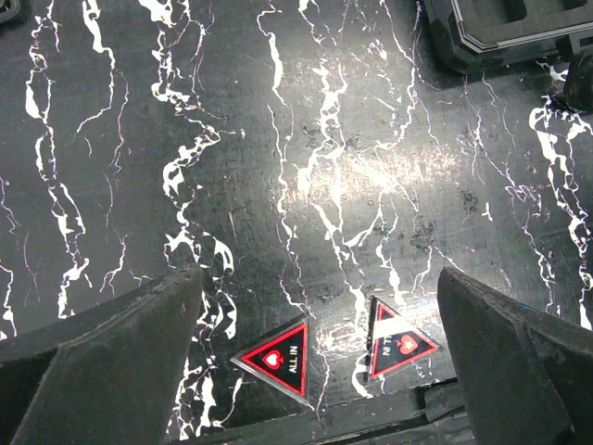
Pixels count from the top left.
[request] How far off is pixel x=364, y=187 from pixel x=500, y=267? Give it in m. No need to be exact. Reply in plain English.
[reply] A straight line from pixel x=500, y=267 to pixel x=364, y=187 would be 0.14 m long.
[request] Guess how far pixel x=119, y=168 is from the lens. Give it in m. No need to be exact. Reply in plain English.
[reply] Relative to the camera, pixel x=119, y=168 sits at a depth of 0.33 m.
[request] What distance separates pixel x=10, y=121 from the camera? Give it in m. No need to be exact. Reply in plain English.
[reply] From the lens, pixel x=10, y=121 is about 0.33 m away.
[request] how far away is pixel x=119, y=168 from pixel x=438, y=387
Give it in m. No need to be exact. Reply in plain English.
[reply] Taking depth into account, pixel x=438, y=387 and pixel x=119, y=168 are 0.32 m apart.
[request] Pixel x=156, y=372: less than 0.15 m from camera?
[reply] Yes.
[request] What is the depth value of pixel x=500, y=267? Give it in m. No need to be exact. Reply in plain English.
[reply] Relative to the camera, pixel x=500, y=267 sits at a depth of 0.33 m.
